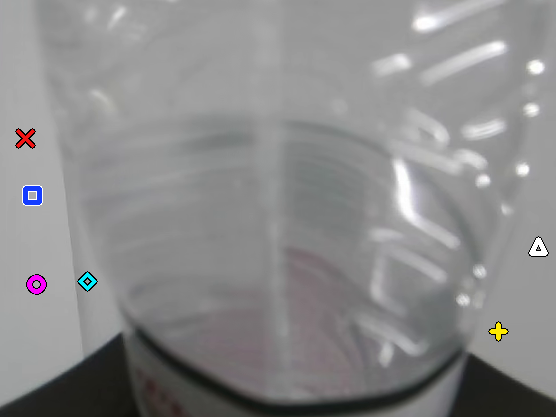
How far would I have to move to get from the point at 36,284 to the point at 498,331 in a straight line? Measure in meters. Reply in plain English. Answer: The real-world distance between the point at 36,284 and the point at 498,331 is approximately 0.417 m.
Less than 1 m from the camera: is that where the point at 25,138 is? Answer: yes
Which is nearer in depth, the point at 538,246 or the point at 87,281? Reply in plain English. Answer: The nearer to the camera, of the point at 538,246 and the point at 87,281, is the point at 538,246.
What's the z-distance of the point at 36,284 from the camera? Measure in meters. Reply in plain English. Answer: The estimated depth of the point at 36,284 from the camera is 0.408 m.
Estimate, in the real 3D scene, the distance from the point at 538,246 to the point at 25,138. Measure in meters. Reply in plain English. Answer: From the point at 538,246 to the point at 25,138 it is 0.464 m.
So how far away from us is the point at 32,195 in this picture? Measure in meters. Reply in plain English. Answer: The z-distance from the camera to the point at 32,195 is 0.404 m.
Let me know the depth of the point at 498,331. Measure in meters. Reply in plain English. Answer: The depth of the point at 498,331 is 0.383 m.
